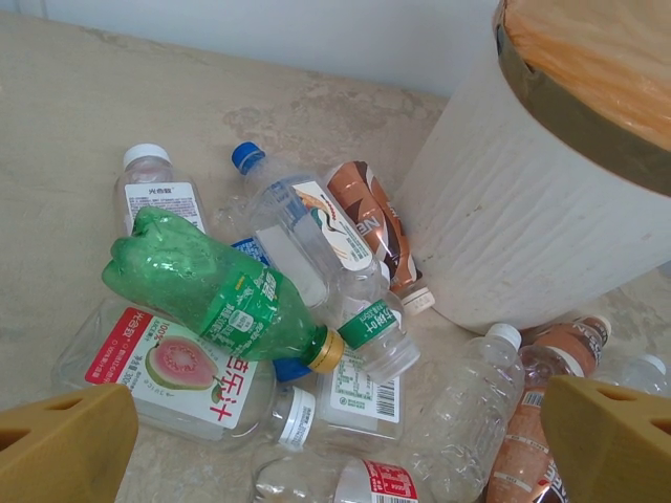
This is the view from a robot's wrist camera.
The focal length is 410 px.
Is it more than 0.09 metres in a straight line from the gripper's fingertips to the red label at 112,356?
yes
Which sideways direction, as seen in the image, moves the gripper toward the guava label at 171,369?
left
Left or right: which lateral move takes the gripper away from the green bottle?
right
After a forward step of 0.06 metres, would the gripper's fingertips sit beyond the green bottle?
no
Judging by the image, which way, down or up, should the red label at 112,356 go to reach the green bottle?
up
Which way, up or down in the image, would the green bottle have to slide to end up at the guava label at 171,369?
down
